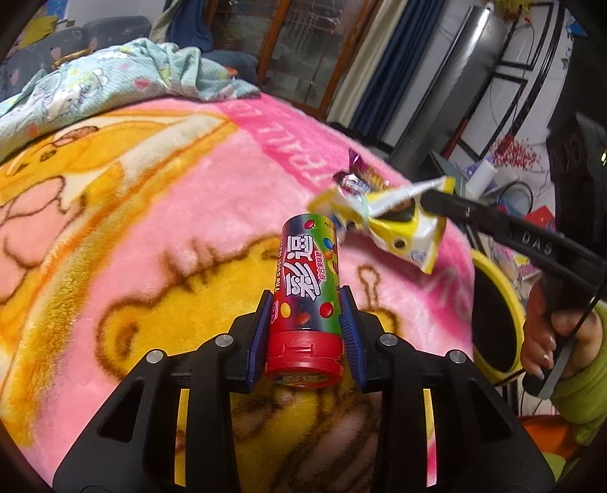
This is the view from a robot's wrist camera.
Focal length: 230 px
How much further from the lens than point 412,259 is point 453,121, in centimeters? By about 123.4 centimetres.
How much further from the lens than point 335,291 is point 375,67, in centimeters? By about 135.3 centimetres.
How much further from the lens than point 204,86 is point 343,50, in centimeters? By about 132.3 centimetres.
